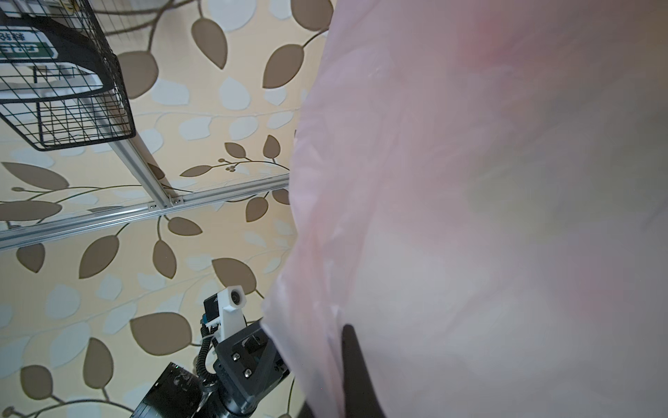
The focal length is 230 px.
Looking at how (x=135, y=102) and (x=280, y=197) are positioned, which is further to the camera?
(x=280, y=197)

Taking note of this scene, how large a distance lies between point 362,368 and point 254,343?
25.8 centimetres

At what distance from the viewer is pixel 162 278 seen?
0.660 m

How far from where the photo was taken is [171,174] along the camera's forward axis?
0.635 m

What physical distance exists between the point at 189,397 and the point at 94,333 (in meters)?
0.501

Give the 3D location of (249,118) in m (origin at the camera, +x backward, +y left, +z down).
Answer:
(-0.578, 0.224, -0.196)

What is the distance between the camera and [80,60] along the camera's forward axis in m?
0.238

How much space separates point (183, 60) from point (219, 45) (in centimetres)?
6.7

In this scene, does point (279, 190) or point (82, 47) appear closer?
point (82, 47)

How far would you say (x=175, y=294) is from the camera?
65.3 cm

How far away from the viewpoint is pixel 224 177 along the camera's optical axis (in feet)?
2.424

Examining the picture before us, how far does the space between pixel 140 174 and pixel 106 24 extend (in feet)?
1.036

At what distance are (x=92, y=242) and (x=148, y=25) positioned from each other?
61.2 centimetres

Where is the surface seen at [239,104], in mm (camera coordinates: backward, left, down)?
(-530, 230, -211)

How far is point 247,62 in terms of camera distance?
0.457m

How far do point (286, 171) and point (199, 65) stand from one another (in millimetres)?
446

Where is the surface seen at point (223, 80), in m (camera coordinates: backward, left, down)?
(-0.467, 0.235, -0.231)

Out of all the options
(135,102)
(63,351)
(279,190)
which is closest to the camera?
(135,102)

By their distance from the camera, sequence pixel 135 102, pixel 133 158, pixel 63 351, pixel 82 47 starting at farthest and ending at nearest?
pixel 63 351 > pixel 133 158 > pixel 135 102 > pixel 82 47

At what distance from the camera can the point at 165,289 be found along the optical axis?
65.2 cm

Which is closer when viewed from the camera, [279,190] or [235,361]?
[235,361]

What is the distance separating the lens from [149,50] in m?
0.376

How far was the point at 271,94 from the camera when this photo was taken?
53.9cm
